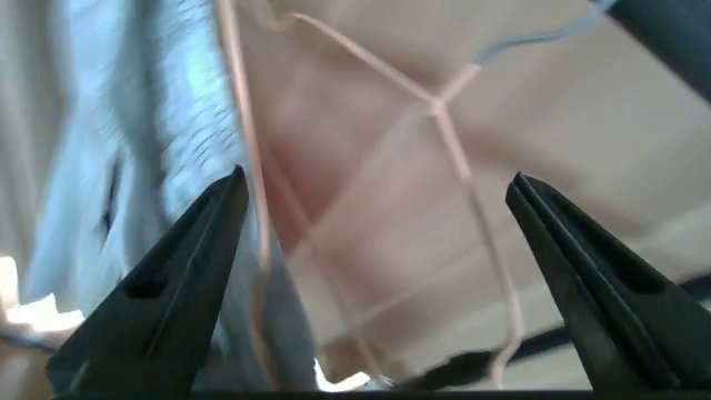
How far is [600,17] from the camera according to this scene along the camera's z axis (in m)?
0.320

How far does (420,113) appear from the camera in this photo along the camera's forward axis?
1.412ft
